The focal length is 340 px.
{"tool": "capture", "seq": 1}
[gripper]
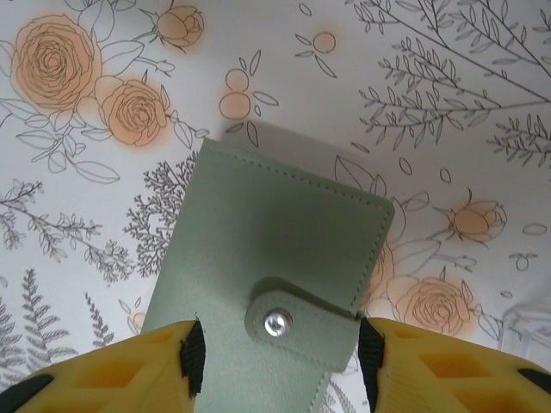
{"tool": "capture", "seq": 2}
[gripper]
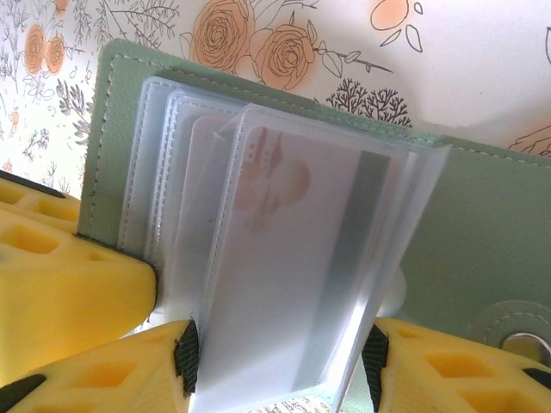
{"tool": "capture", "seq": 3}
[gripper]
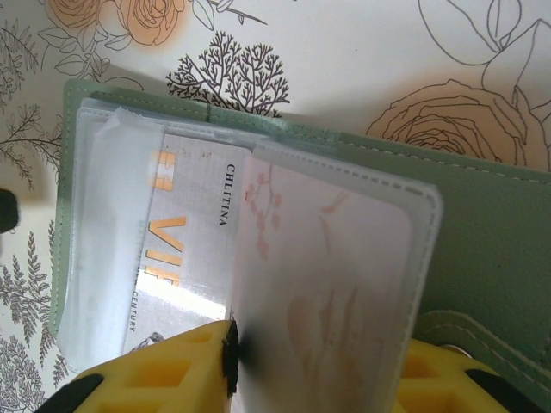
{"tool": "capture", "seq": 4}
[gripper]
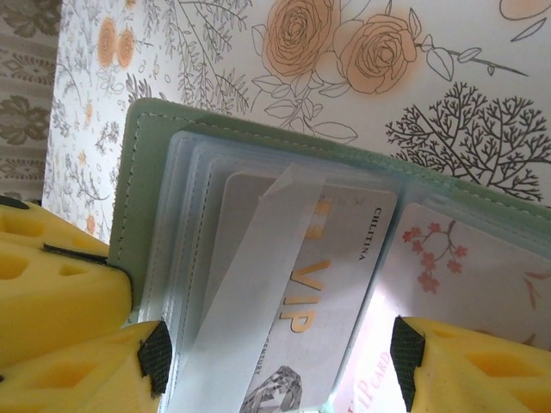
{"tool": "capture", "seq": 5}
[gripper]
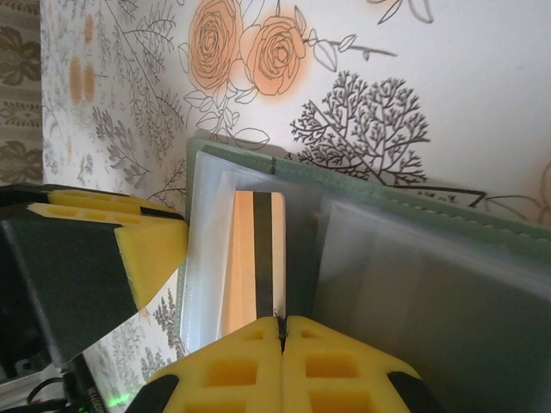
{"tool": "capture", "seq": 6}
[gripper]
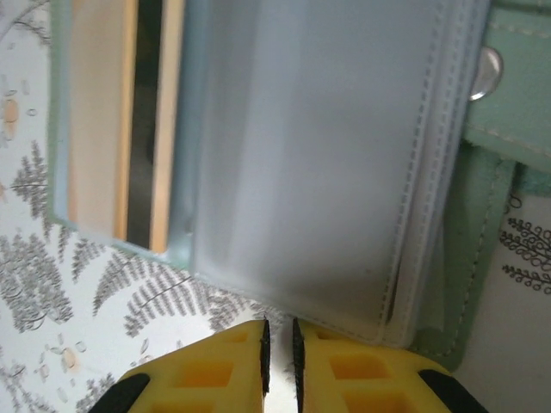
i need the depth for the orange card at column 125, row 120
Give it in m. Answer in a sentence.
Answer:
Its depth is about 0.105 m.
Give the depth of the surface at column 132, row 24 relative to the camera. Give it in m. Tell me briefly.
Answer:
About 0.098 m.
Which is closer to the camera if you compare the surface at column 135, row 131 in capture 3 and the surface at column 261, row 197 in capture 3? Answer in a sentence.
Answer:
It looks like the surface at column 261, row 197 in capture 3 is nearer.
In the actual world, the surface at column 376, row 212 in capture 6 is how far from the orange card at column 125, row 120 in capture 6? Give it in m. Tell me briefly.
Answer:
approx 0.081 m
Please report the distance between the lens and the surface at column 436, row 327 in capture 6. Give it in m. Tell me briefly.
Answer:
Close to 0.077 m.
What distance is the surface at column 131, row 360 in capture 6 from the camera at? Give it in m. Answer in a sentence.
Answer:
The camera is 0.133 m from the surface at column 131, row 360 in capture 6.
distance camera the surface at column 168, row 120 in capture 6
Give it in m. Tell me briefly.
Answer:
0.098 m from the camera.
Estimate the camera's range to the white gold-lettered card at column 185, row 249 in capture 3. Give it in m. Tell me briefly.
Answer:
Roughly 0.097 m from the viewpoint.
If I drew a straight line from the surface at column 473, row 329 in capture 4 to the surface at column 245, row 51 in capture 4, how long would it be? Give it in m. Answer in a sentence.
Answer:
It comes to 0.146 m.
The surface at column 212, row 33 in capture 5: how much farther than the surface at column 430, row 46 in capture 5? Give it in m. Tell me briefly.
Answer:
0.062 m behind.
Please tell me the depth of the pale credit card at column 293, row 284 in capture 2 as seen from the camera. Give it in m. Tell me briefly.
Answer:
0.087 m.
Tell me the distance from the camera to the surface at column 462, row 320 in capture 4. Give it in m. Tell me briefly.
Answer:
0.090 m.
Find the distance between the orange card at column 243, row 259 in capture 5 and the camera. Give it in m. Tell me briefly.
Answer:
Somewhere near 0.107 m.
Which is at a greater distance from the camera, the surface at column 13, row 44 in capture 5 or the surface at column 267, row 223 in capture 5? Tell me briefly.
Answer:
The surface at column 13, row 44 in capture 5, by depth.
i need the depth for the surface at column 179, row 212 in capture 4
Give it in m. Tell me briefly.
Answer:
Depth: 0.084 m.
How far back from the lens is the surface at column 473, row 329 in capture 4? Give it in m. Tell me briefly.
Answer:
About 0.088 m.
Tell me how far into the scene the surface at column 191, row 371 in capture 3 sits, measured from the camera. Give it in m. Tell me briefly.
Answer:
Roughly 0.064 m from the viewpoint.
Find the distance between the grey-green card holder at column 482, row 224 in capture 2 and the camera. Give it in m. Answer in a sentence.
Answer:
It's about 0.091 m away.
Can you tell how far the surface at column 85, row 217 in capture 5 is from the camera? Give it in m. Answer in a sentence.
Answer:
The surface at column 85, row 217 in capture 5 sits about 0.129 m away.
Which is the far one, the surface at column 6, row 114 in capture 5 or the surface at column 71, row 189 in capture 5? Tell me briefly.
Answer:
Farther: the surface at column 6, row 114 in capture 5
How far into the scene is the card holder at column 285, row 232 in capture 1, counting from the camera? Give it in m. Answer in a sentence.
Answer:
The card holder at column 285, row 232 in capture 1 sits about 0.118 m away.
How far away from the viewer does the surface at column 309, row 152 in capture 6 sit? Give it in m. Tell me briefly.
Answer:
0.080 m from the camera.
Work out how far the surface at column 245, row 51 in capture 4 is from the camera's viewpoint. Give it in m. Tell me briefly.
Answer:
Around 0.161 m.
